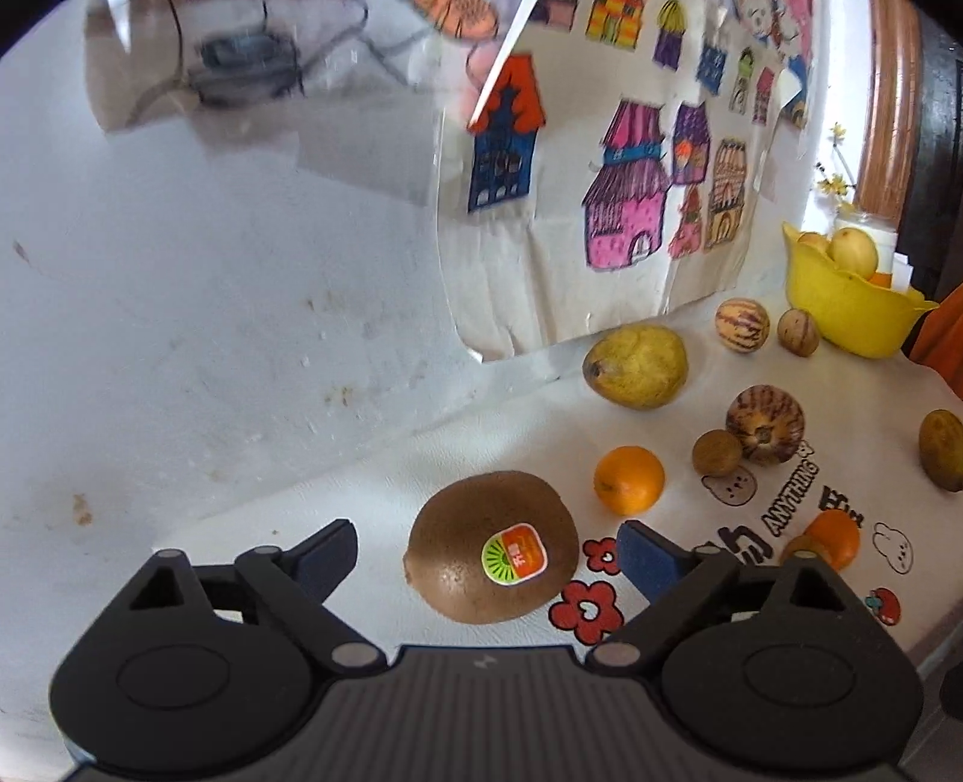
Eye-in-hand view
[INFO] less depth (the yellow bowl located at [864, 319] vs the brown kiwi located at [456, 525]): The brown kiwi
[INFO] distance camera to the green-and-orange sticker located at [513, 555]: 13.8 cm
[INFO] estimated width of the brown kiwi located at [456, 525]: 6.3 cm
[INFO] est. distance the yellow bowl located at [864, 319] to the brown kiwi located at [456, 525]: 46.5 cm
